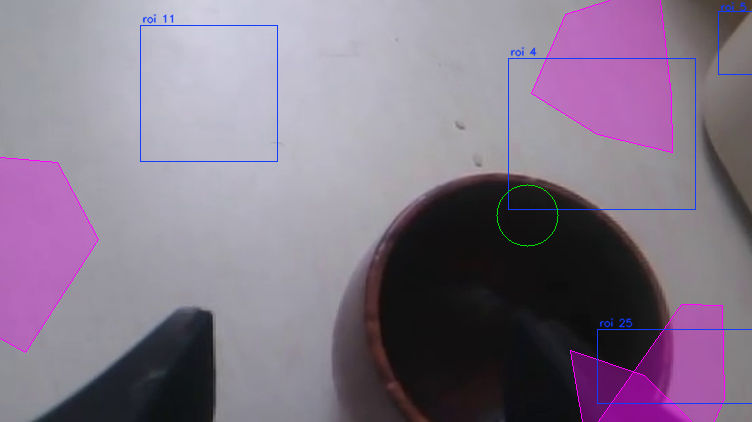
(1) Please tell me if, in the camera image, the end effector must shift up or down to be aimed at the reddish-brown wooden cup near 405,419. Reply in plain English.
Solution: In image space, the end effector points at the reddish-brown wooden cup near 405,419 after moving down.
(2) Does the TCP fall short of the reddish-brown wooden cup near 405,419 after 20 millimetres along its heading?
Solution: no
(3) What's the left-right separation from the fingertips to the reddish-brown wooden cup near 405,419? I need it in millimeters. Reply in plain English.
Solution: The lateral offset of the reddish-brown wooden cup near 405,419 from the gripper fingertips is 8 millimetres right.
